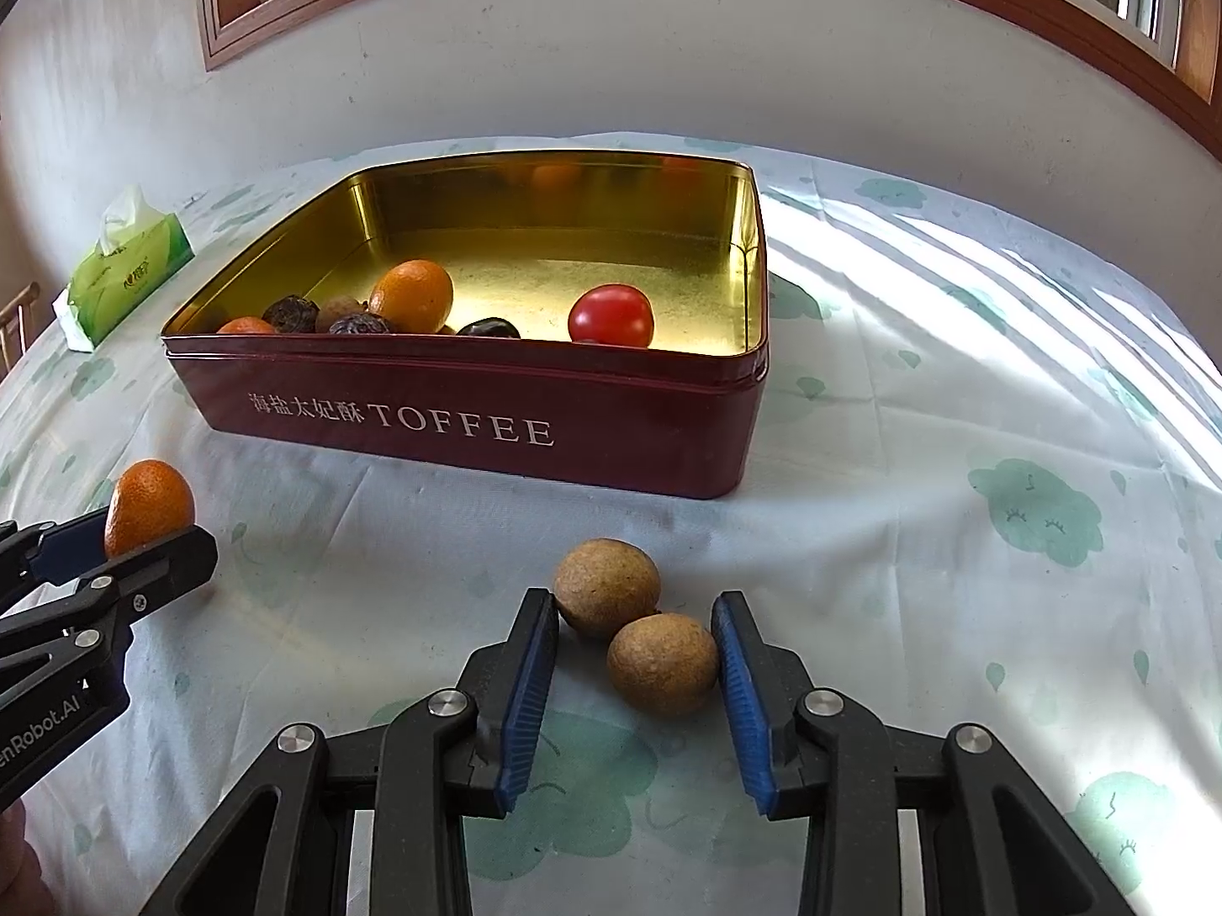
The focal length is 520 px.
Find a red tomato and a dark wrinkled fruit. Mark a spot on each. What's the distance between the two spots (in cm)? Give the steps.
Red tomato: pixel (610, 313), depth ≈ 17.4 cm
Dark wrinkled fruit: pixel (292, 313), depth ≈ 18.6 cm
Difference in the image plane ≈ 14.5 cm
Depth difference = 18.6 - 17.4 = 1.2 cm
Straight-line distance = sqrt(difference in the image plane^2 + depth difference^2) = sqrt(14.5^2 + 1.2^2) = 14.5 cm
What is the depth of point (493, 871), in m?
0.087
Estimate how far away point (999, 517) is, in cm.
14.7
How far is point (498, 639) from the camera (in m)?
0.125
